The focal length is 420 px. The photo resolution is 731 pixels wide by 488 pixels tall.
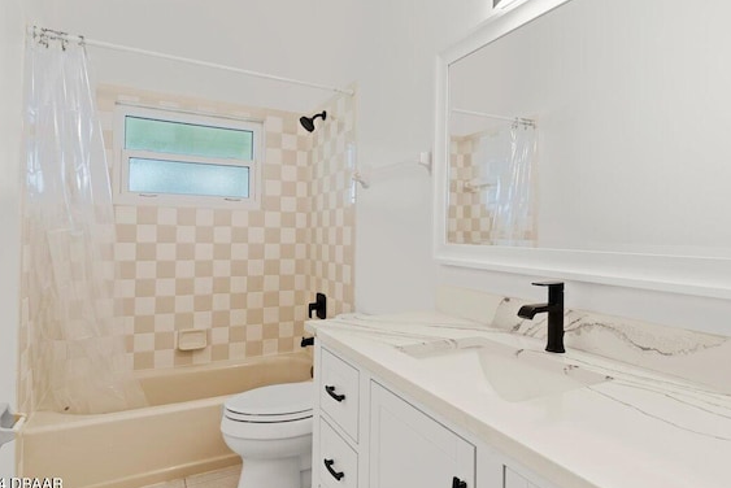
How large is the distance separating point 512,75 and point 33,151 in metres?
1.90

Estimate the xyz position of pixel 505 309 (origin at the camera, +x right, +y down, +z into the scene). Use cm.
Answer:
(42, 19, 125)

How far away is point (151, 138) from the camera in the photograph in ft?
8.35

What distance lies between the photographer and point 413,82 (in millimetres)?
1731

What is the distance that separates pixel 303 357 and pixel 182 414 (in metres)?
0.88

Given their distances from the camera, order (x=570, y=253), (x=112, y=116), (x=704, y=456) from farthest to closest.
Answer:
1. (x=112, y=116)
2. (x=570, y=253)
3. (x=704, y=456)

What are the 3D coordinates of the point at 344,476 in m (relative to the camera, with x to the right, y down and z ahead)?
(-0.05, 0.60, 1.09)

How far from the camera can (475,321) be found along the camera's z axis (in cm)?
135

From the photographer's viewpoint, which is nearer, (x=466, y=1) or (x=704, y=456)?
(x=704, y=456)

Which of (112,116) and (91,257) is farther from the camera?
(112,116)

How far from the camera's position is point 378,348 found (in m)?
1.03

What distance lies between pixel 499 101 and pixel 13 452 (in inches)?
84.8

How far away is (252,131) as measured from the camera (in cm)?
279

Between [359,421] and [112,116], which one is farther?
[112,116]

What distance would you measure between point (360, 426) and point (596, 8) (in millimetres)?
1175

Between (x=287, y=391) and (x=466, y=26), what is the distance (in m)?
1.69

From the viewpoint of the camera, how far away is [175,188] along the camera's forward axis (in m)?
2.60

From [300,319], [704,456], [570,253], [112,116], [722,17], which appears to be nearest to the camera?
[704,456]

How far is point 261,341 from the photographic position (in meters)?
2.80

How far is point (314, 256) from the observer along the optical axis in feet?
9.17

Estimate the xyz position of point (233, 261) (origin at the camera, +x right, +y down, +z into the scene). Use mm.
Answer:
(-845, 110, 2704)

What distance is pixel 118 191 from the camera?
96.0 inches

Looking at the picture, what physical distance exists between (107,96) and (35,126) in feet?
2.37
